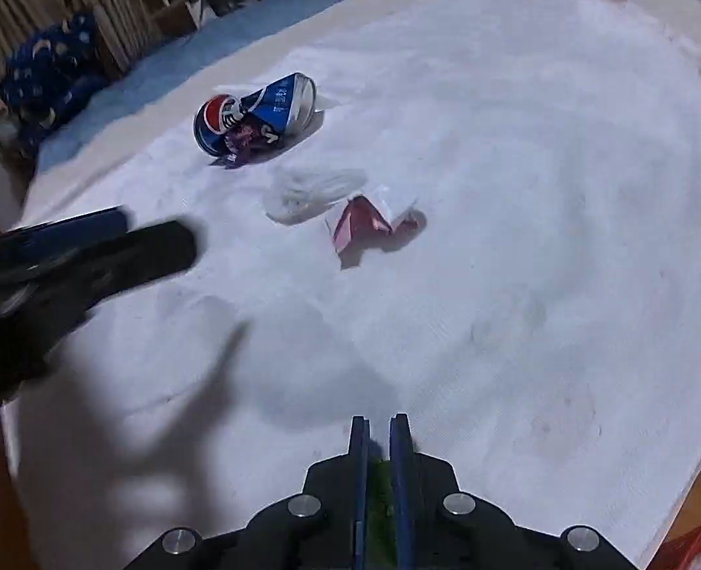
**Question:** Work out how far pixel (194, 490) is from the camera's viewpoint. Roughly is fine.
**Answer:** 130 mm from the camera.

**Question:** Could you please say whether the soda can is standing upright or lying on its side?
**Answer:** Lying on its side

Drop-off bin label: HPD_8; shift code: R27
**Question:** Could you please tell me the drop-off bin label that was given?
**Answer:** HPD_8

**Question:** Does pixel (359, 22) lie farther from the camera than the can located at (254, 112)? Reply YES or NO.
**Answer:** YES

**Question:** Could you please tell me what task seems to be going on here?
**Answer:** Possibly clearing litter off a white cloth

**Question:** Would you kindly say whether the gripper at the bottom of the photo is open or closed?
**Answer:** Nearly closed

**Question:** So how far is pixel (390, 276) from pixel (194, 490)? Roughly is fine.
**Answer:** The distance is about 117 mm.

